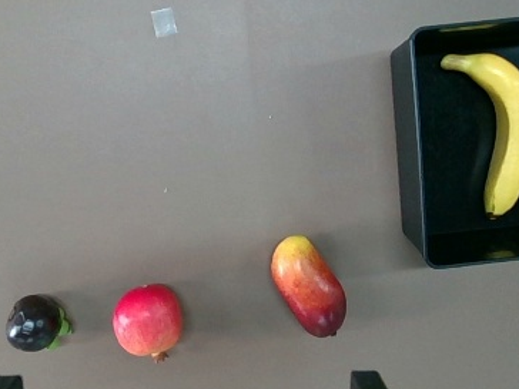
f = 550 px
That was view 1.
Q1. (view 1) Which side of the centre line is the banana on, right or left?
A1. right

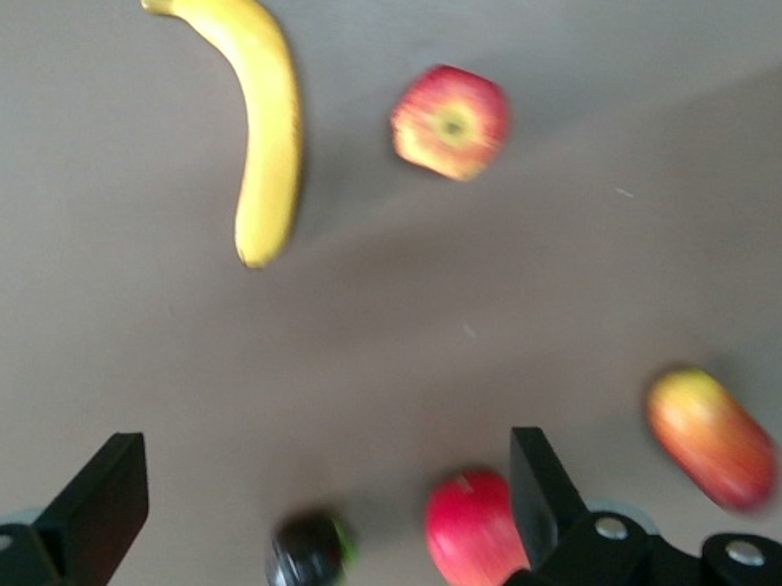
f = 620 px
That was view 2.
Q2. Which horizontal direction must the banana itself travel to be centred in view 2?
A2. right

